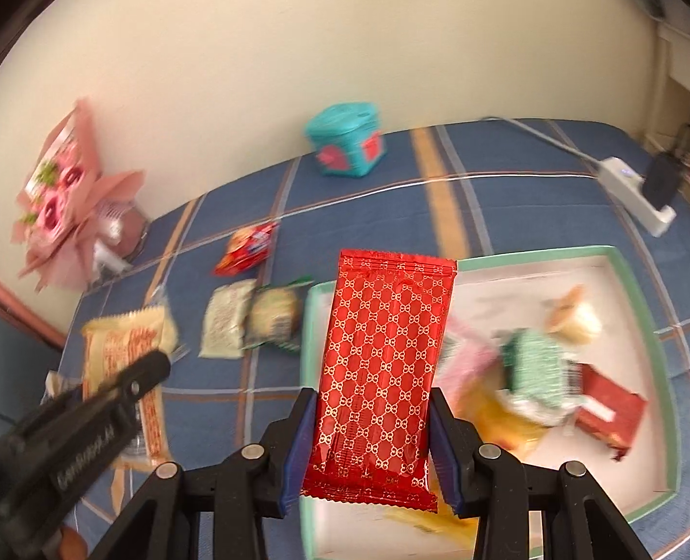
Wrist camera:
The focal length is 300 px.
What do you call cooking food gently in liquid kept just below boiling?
Simmering
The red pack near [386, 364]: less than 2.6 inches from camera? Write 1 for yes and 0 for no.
0
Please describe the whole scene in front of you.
A black gripper holds a red patterned packet over a table with a blue striped cloth. On the right is a white tray with a green rim holding several packaged items, and more packets lie to the left. A pink bouquet, a teal container and a white power strip sit near the back, and part of another black robotic arm shows at the left.
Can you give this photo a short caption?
Gripper holding a shiny red packet above a table
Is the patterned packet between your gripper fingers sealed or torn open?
Sealed
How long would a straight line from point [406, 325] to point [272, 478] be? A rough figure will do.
3 inches
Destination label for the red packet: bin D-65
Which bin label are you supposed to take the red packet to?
Bin D-65
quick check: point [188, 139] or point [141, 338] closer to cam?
point [141, 338]
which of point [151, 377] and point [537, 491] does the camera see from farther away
point [151, 377]
